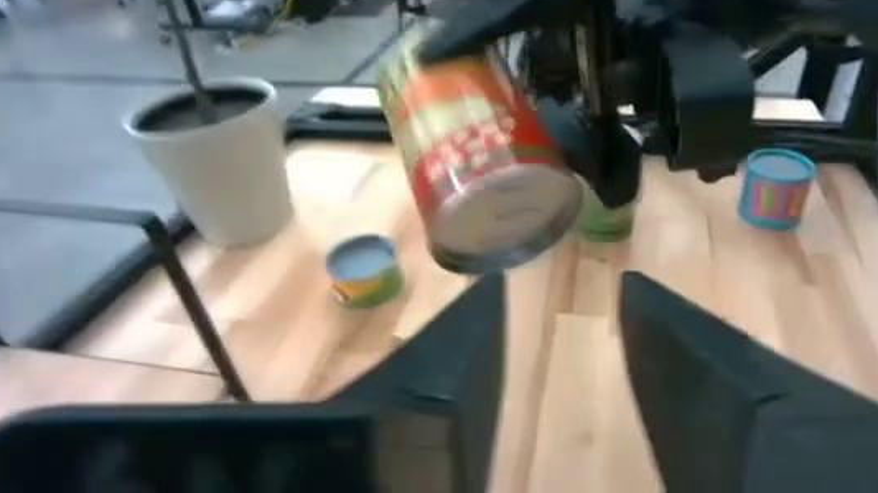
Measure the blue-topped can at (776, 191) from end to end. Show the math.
Actual size: about 8.4 cm
Edges: (770, 228), (784, 149)
Size in pixels = sqrt((784 - 770)^2 + (228 - 149)^2) = 80 px
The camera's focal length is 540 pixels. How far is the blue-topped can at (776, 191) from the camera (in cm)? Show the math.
Depth = focal length * actual size / size in pixels = 540 * 8.4 / 80 = 56.7 cm
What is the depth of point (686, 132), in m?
0.231
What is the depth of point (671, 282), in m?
0.483
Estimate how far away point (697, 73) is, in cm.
22.9
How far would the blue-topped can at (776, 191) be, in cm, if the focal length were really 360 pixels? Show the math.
Depth = focal length * actual size / size in pixels = 360 * 8.4 / 80 = 37.8 cm
